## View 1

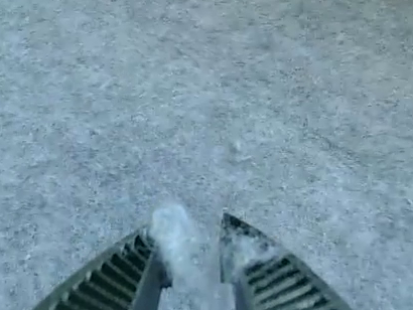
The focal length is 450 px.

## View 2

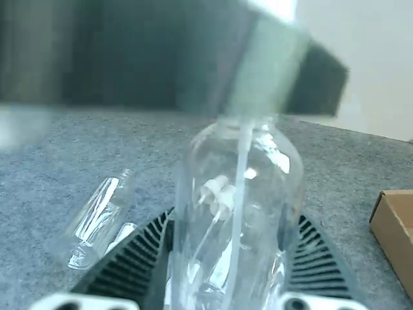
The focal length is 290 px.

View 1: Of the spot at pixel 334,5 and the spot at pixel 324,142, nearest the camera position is the spot at pixel 324,142.
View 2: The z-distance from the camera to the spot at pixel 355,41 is 0.376 metres.
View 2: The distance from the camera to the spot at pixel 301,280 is 0.110 metres.
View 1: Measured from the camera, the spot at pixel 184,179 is 0.226 metres away.
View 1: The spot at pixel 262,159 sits 0.231 metres from the camera.
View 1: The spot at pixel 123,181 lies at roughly 0.226 metres from the camera.
